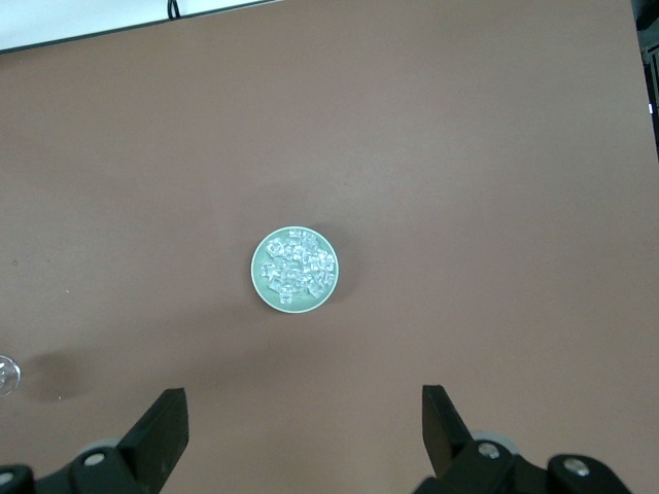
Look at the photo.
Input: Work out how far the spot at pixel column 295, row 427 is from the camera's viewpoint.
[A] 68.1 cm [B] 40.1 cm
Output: A
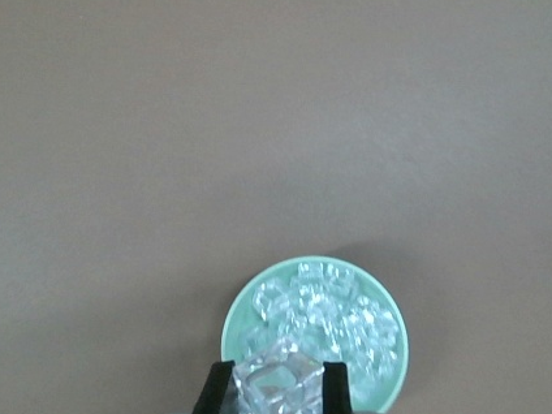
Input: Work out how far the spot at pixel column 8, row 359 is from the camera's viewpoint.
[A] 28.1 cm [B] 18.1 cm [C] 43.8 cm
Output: C
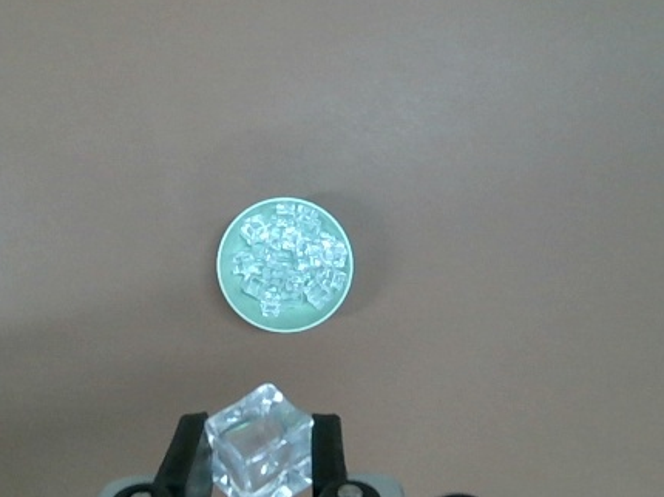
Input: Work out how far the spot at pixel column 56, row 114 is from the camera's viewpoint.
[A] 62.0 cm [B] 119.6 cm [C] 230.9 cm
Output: A
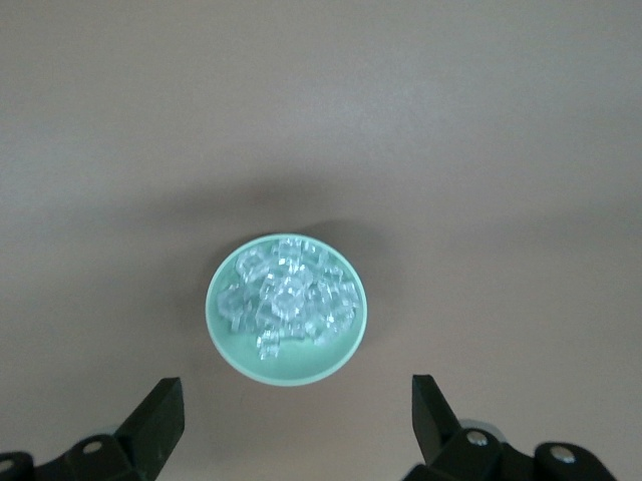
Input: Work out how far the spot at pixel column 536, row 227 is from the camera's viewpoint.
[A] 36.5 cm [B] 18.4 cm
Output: A
